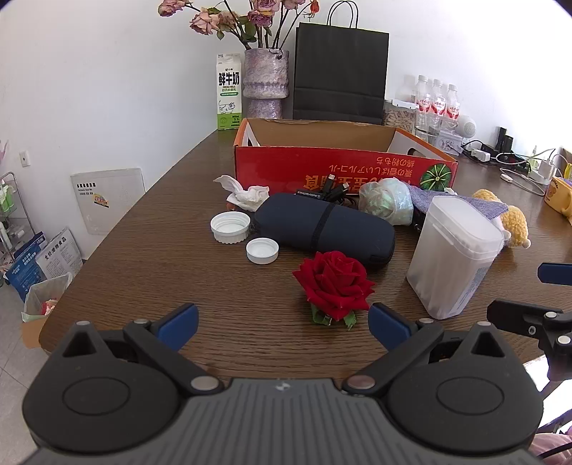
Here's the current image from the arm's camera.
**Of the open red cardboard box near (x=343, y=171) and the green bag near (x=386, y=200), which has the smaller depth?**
the green bag

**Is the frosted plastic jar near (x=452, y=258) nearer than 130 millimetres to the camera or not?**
no

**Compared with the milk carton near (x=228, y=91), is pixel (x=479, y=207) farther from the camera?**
no

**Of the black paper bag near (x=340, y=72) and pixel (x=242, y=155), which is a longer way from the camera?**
the black paper bag near (x=340, y=72)

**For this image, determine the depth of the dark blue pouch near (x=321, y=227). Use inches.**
10 inches

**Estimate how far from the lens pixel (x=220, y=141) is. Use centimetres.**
60 centimetres

